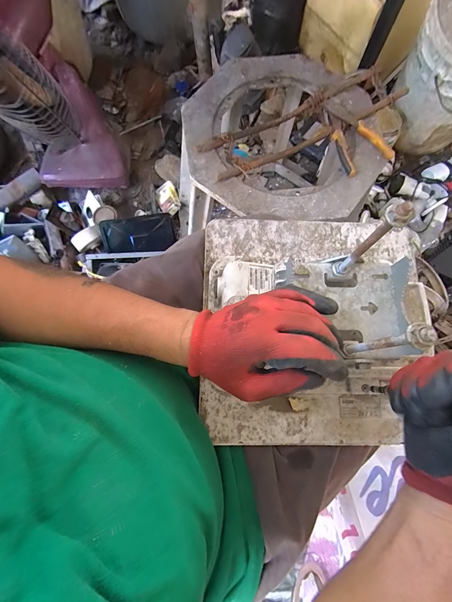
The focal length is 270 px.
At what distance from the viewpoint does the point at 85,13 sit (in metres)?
1.115

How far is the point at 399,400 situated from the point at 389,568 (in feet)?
0.428

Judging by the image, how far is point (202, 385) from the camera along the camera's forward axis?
13.41 inches

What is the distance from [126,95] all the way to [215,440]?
48.57 inches

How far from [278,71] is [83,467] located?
0.758 metres

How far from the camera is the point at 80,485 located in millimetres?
187

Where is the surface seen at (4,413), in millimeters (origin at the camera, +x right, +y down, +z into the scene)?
(-141, 74, 177)

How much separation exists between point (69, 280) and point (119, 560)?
0.771ft

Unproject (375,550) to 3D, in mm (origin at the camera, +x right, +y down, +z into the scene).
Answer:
(131, 219, 222)

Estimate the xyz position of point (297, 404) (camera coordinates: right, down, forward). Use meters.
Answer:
(0.091, 0.133, 0.331)

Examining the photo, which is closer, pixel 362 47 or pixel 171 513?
pixel 171 513

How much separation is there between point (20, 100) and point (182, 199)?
15.78 inches

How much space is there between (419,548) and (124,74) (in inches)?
57.26

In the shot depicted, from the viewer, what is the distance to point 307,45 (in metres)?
0.956

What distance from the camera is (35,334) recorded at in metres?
0.263

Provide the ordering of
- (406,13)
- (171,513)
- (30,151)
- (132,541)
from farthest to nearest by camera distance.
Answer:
(30,151)
(406,13)
(171,513)
(132,541)

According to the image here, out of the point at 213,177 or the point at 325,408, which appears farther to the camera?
the point at 213,177

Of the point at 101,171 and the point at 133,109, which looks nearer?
the point at 101,171

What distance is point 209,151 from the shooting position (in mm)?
527

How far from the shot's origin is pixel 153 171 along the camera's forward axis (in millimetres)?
922

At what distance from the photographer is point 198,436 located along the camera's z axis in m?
0.301

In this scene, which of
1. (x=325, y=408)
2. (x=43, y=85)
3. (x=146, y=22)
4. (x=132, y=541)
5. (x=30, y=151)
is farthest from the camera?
(x=146, y=22)

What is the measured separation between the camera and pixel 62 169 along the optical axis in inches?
32.35
